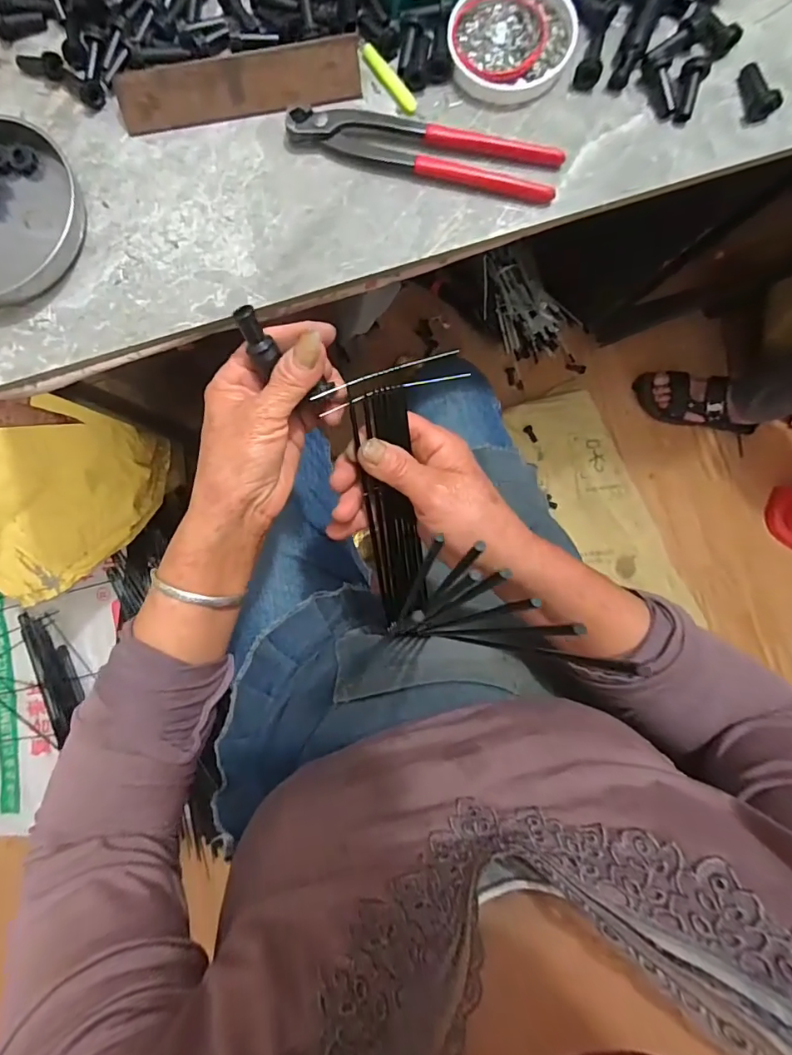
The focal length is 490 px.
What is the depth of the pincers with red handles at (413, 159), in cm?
35.2
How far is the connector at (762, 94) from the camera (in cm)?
33.8
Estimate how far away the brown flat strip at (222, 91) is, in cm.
36.2
